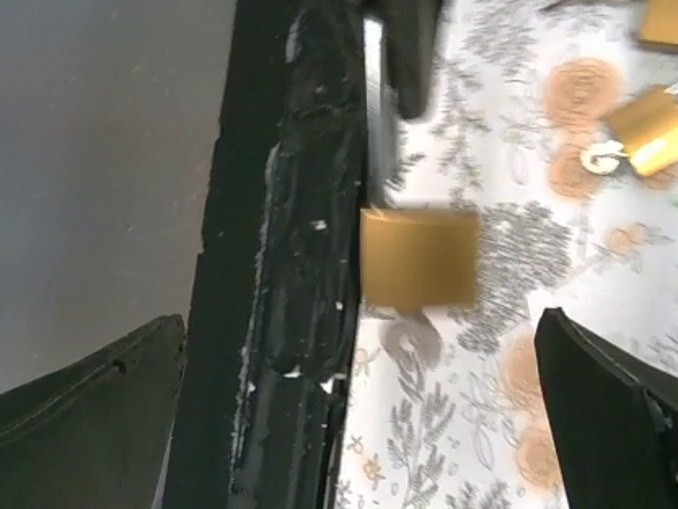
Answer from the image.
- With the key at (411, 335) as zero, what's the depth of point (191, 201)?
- 99 millimeters
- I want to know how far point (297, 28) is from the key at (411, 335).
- 220 millimeters
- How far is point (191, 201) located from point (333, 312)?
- 142 millimeters
